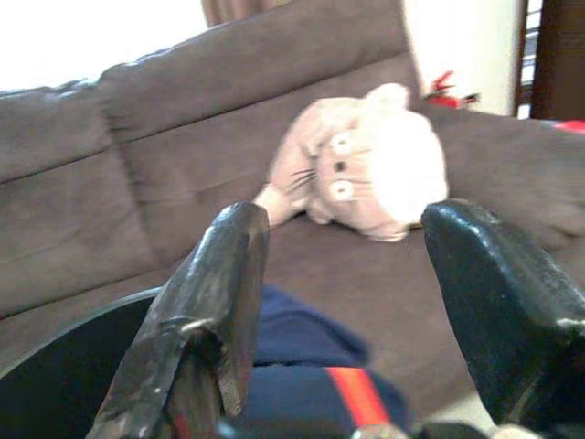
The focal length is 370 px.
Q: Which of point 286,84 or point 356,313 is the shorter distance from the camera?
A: point 356,313
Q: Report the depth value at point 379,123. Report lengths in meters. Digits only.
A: 0.784
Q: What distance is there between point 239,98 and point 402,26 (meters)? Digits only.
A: 0.522
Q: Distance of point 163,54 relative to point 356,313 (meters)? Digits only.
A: 0.782
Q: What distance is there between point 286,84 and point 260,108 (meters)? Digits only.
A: 0.099
